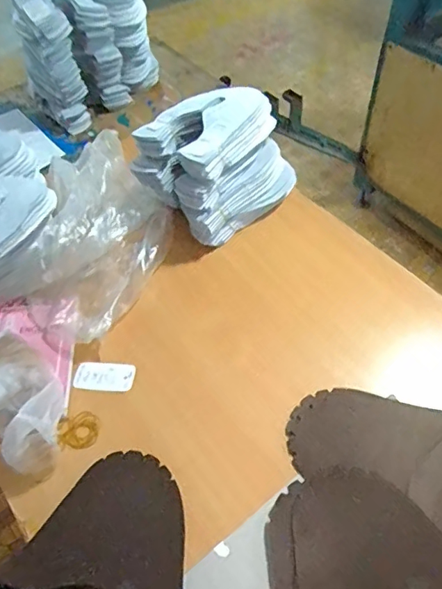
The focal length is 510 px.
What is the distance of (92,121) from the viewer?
1281mm

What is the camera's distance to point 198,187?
0.92 metres

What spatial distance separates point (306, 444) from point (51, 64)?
0.98 m

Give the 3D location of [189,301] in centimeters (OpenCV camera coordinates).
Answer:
(-5.7, 1.3, 91.8)

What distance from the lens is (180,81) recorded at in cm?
148.3

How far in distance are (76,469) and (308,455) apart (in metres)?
0.36

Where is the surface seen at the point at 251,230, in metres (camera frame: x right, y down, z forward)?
(0.062, -0.128, 1.020)

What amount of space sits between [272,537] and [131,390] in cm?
31.9

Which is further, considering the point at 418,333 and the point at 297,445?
the point at 418,333

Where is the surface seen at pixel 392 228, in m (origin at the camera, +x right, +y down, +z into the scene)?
(0.658, -0.252, 1.945)

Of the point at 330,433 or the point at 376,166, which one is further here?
the point at 376,166

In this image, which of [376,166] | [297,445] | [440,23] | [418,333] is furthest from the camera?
[376,166]

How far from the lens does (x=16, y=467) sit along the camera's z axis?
2.479ft

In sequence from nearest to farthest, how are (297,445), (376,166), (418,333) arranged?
(297,445) < (418,333) < (376,166)

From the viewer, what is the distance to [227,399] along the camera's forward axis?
0.86 meters

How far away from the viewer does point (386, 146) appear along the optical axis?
70.34 inches

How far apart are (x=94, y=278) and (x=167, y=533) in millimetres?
461

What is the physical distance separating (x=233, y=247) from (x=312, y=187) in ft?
4.40

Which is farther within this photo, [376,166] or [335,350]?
[376,166]

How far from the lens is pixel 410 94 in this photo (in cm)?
161.7

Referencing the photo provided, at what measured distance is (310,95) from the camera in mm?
2340

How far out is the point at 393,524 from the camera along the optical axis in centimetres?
66.6

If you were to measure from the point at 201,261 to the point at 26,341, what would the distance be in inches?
13.66
